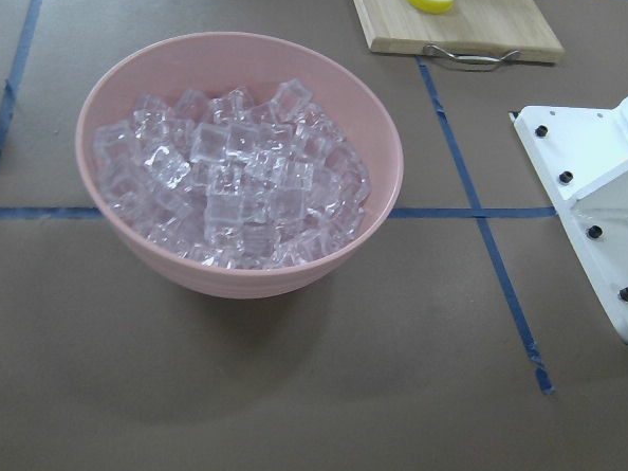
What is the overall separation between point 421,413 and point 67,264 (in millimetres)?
262

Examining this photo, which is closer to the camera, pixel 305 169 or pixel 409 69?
pixel 305 169

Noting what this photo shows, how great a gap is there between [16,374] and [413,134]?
381mm

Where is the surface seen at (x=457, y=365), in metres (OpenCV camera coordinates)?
(0.103, 0.093, 0.353)

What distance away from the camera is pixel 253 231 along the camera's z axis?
314 mm

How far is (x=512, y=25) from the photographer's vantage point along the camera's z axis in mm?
599

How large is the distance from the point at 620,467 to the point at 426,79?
0.393 meters

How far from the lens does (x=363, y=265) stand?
38.5 centimetres

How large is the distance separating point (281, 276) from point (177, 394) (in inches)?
4.42

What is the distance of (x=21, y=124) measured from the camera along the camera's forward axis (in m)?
0.396

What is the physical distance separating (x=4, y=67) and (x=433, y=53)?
42.8 cm

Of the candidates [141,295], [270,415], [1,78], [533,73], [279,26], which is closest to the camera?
[270,415]

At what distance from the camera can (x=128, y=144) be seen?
0.986 ft

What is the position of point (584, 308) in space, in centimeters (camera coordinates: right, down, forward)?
(22.0, 6.0, 40.3)

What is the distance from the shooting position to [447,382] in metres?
0.344

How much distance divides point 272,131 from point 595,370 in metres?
0.301

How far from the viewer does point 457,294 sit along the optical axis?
0.387m

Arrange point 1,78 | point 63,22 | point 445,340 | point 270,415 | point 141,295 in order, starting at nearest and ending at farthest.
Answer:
point 270,415 → point 141,295 → point 445,340 → point 1,78 → point 63,22

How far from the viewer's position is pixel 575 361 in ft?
1.228

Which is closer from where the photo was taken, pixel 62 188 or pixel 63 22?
pixel 62 188

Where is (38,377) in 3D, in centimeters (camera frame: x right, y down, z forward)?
(-16.7, 8.6, 29.3)

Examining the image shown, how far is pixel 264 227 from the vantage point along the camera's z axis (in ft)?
1.042

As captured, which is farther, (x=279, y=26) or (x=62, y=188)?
(x=279, y=26)
